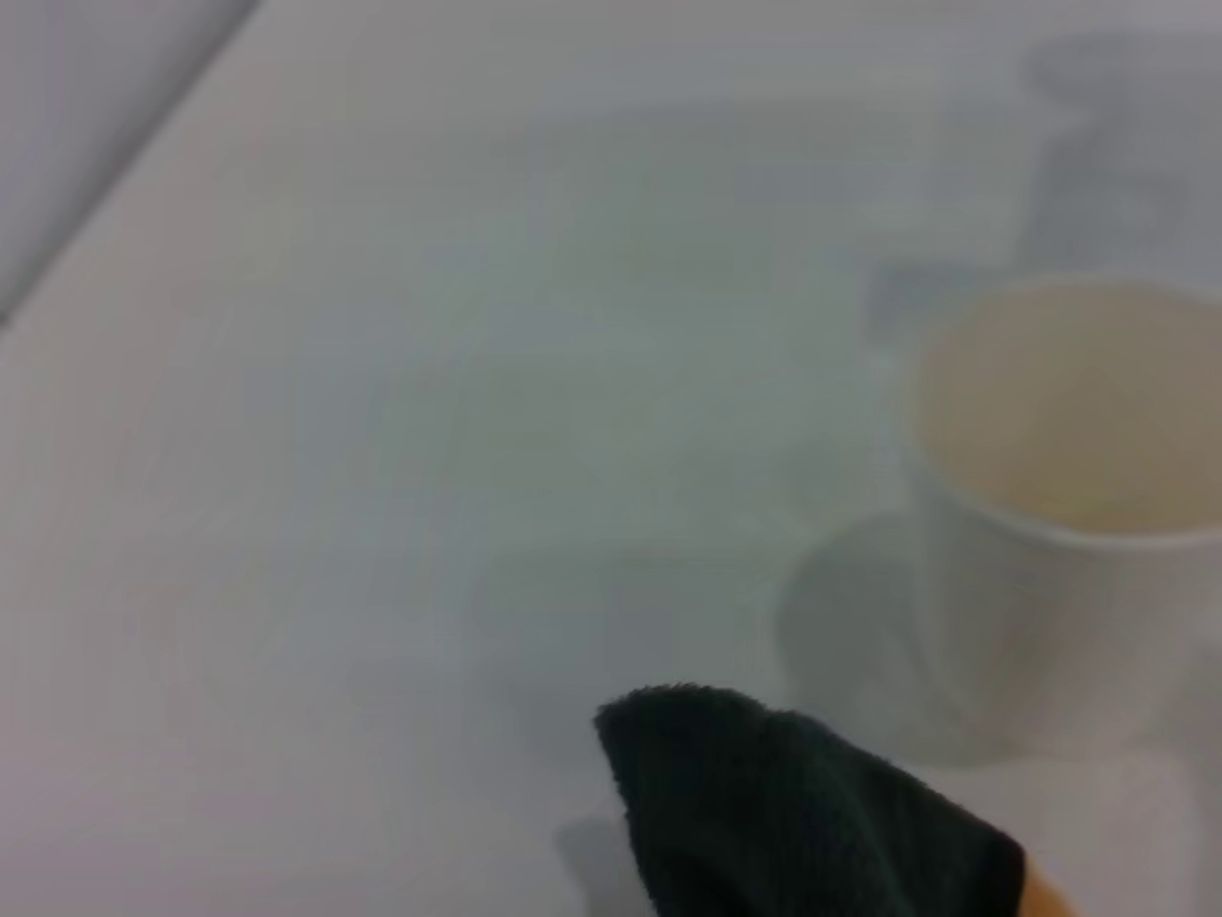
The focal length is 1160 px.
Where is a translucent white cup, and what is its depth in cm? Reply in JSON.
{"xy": [1062, 402], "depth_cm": 25.1}
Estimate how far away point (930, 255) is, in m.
0.38
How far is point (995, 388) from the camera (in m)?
0.25
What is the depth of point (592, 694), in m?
0.28
